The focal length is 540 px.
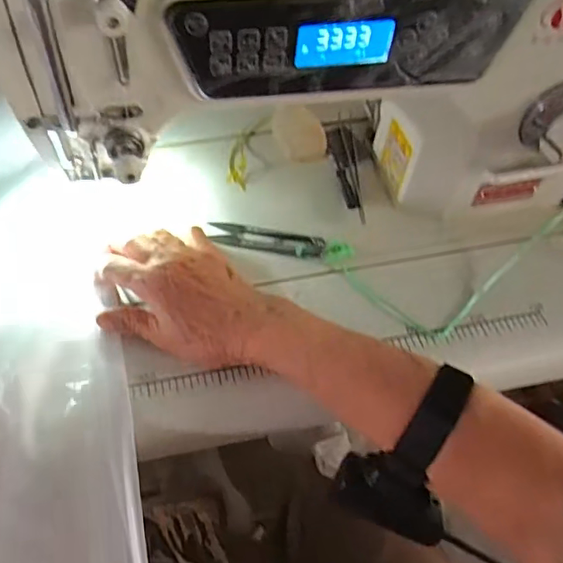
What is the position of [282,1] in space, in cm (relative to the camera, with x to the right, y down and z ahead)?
(0.0, -14.9, 28.7)

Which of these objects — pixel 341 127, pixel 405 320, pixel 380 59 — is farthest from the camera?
pixel 341 127

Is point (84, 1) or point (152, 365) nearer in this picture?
point (84, 1)

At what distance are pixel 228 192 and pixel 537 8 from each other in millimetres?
254

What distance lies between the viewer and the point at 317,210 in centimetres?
46.2

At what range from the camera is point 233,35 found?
0.295 meters

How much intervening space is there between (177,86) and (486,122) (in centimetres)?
21.8

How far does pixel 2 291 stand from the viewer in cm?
39.8

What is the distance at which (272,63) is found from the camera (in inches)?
12.36

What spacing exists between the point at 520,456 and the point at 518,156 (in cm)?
21.4

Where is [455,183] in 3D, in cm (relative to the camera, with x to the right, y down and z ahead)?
(13.1, -7.5, 42.9)

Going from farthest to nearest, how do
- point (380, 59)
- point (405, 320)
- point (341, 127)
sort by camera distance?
point (341, 127)
point (405, 320)
point (380, 59)

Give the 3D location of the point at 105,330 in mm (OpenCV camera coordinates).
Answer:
(-127, 35, 383)

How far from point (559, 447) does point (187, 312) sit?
0.228 metres

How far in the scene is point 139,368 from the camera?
1.229 ft

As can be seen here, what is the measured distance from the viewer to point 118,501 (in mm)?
340

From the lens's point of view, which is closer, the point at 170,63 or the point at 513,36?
the point at 170,63

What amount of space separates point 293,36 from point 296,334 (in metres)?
0.176

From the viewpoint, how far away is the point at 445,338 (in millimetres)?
406

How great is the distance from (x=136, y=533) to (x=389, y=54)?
328 mm

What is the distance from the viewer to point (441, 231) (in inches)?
18.10

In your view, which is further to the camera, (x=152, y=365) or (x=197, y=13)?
(x=152, y=365)

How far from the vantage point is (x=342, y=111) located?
1.688 ft
